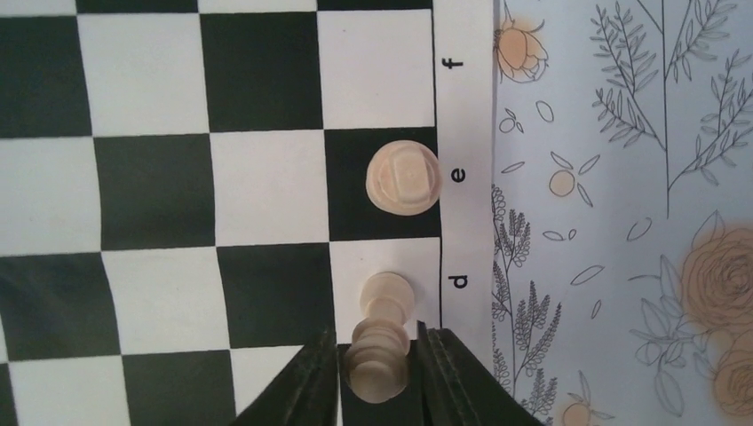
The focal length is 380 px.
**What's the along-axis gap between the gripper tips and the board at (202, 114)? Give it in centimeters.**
5.2

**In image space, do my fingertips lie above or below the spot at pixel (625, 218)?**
below

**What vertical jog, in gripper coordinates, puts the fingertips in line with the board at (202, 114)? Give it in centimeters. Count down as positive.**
-4.9

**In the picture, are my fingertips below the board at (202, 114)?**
yes

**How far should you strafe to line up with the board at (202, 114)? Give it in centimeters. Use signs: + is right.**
-6.0

